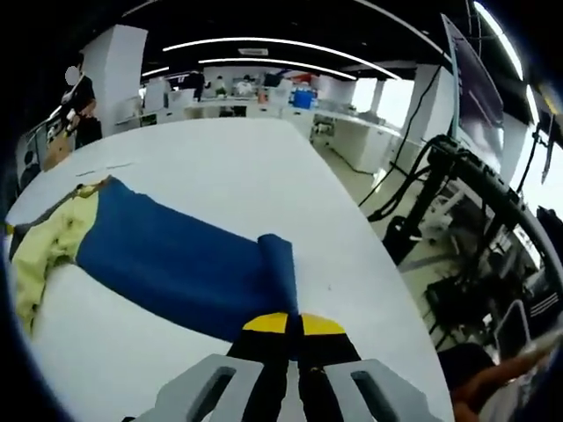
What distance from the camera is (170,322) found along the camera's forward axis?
107 millimetres

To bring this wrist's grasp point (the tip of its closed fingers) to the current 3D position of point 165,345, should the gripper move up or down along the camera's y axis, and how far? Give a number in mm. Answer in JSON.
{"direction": "down", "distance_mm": 31}

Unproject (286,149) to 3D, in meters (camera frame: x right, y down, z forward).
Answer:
(-0.011, -0.193, 0.445)

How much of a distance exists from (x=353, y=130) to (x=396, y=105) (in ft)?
8.223

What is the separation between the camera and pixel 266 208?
236mm

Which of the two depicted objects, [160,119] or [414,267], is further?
[160,119]

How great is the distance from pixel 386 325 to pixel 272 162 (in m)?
0.341

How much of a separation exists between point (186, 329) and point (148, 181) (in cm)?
27.8

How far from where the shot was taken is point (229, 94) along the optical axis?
4304 millimetres

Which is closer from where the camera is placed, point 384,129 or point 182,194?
point 182,194

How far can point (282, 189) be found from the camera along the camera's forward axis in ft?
0.924

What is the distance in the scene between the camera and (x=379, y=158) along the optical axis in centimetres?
250.4

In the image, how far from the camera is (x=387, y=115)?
376.6 cm

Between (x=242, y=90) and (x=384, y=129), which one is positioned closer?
(x=384, y=129)

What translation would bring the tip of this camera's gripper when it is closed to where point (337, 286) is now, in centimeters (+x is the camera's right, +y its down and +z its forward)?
(3.1, 0.0, 3.3)

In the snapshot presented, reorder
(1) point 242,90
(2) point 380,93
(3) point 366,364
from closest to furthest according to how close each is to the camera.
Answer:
(3) point 366,364 < (2) point 380,93 < (1) point 242,90

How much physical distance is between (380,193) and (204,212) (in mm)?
2390

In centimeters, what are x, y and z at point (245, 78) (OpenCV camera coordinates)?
(-143.1, -468.7, 443.4)

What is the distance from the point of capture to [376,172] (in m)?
2.676

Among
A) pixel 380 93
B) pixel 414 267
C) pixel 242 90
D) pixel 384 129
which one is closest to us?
pixel 414 267

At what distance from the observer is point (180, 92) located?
1.542 meters

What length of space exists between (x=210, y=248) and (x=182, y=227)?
49 mm

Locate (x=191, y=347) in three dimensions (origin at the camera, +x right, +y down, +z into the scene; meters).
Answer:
(-0.070, 0.086, 0.097)

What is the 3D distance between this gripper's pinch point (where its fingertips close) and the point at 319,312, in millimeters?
21

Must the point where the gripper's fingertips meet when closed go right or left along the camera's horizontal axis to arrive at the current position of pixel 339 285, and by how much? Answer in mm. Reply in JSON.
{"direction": "right", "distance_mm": 33}

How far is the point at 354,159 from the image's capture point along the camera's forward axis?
8.599 ft

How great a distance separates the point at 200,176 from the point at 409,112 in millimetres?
4319
